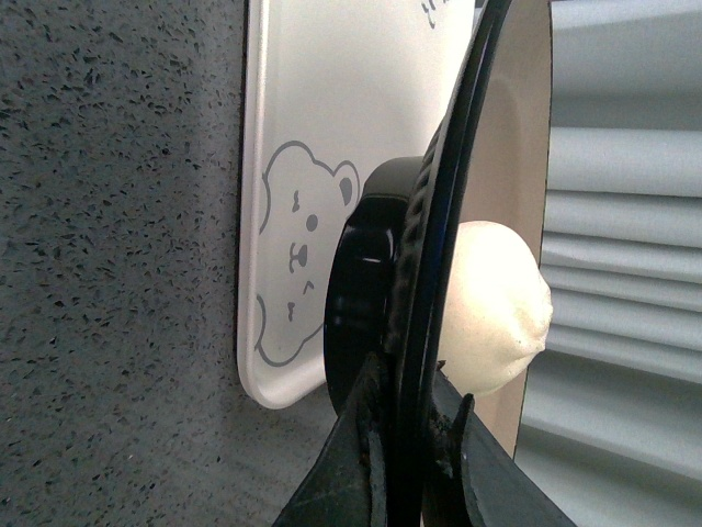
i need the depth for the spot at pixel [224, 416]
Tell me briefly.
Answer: The depth is 19.7 cm.
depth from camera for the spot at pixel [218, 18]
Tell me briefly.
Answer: 16.0 cm from the camera.
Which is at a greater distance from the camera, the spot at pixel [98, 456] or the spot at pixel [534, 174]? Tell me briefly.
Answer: Probably the spot at pixel [534, 174].
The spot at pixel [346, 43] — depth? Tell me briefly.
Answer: Looks like 23.5 cm.
